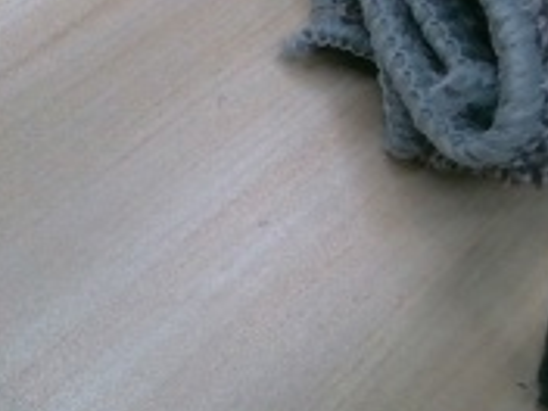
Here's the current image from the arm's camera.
<question>How far into the scene is point column 306, row 85, counting from the camera?
(a) 38.3 centimeters (b) 12.5 centimeters (c) 21.9 centimeters</question>
<answer>(b)</answer>
<question>Going by depth from the camera, is point column 7, row 241 the nearer one relative to point column 322, row 110?
(a) No (b) Yes</question>
<answer>(b)</answer>
<question>Give the depth of point column 306, row 350 relative to the camera.
(a) 4.7 centimeters (b) 10.3 centimeters (c) 7.0 centimeters</question>
<answer>(b)</answer>
<question>Is point column 368, row 129 out past 23 centimeters from the camera?
(a) Yes (b) No</question>
<answer>(b)</answer>
